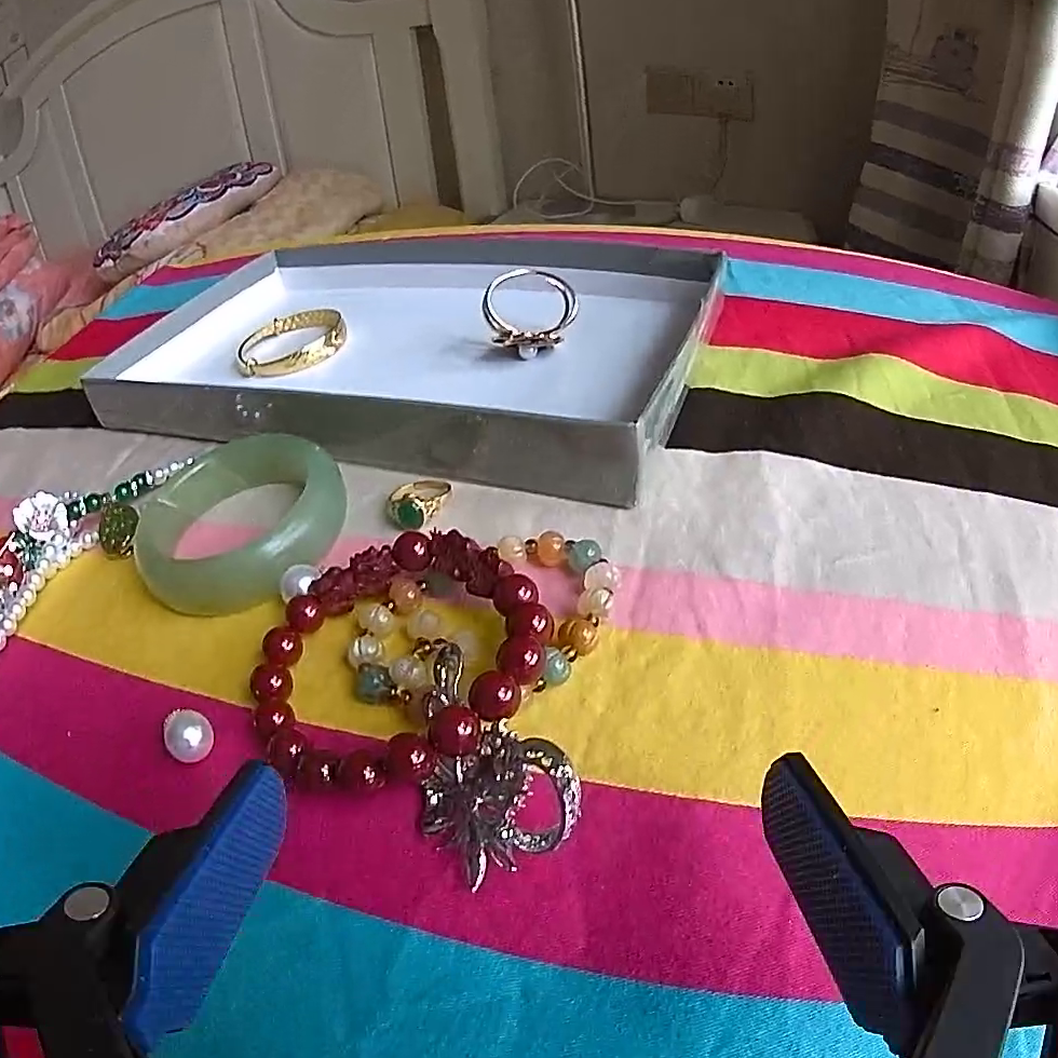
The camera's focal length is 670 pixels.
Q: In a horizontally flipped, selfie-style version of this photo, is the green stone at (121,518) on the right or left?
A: right
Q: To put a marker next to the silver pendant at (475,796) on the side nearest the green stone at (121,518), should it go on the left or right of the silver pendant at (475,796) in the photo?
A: left
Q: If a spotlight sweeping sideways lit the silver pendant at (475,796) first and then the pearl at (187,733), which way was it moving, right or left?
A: left
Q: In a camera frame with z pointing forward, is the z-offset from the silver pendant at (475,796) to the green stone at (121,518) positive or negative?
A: positive
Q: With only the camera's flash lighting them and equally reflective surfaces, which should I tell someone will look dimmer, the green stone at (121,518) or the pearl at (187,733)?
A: the green stone
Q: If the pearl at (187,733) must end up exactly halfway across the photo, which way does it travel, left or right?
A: right
